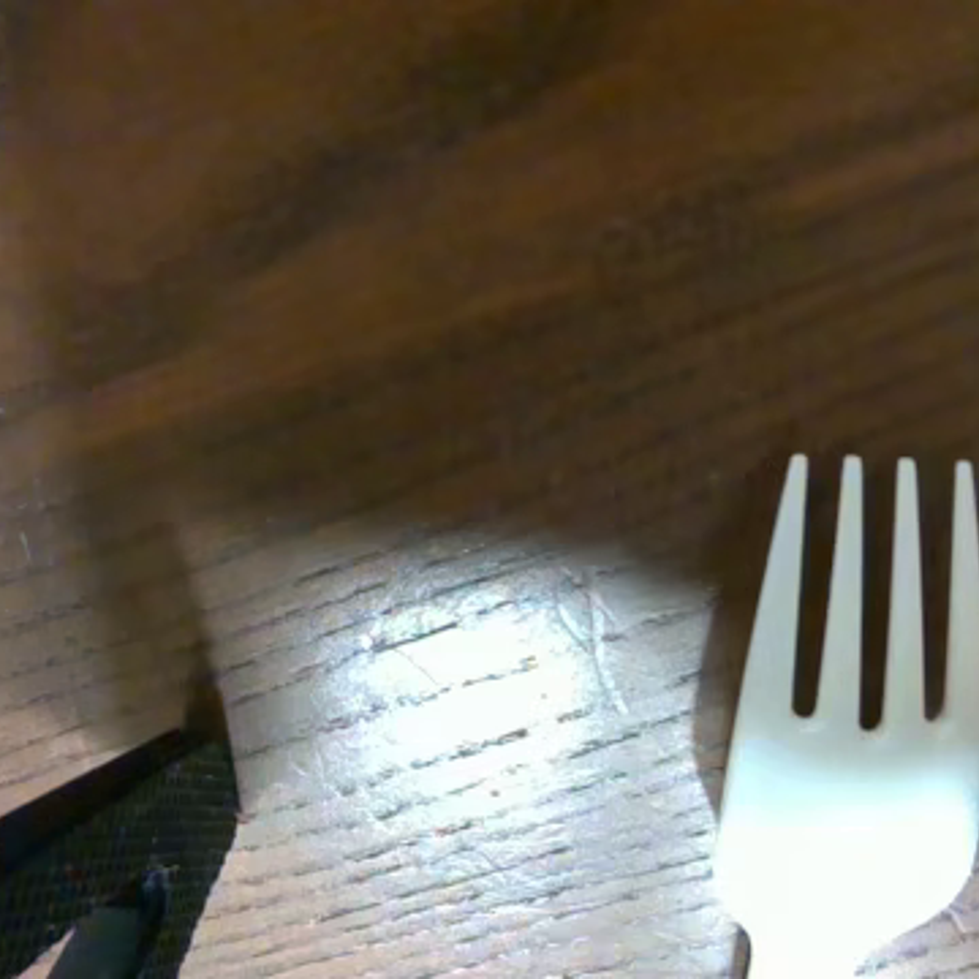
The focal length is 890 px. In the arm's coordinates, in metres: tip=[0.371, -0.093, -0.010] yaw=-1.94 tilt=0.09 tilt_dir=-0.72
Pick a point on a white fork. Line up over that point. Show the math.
White fork: pixel (855, 811)
Going straight down, the gripper lands at: (604, 792)
Error right in the picture ≈ 0.026 m
Error up in the picture ≈ 0.002 m
Picture right, in the arm's axes = (cos(yaw), sin(yaw)) = (cos(-1.94), sin(-1.94)) = (-0.361, -0.933)
Picture up, in the arm's axes = (-sin(yaw), cos(yaw)) = (0.933, -0.361)
Move = error right * picture right + error up * picture up = 0.026 * (-0.361, -0.933) + 0.002 * (0.933, -0.361) = (-0.008, -0.025) m
New position = tip + move = (0.371, -0.093) + (-0.008, -0.025) = (0.363, -0.118) m
Length of the move = sqrt((-0.008)^2 + (-0.025)^2) = 0.026 m
Already lined up (within 0.02 m)? 0.026 >= 0.02, so no
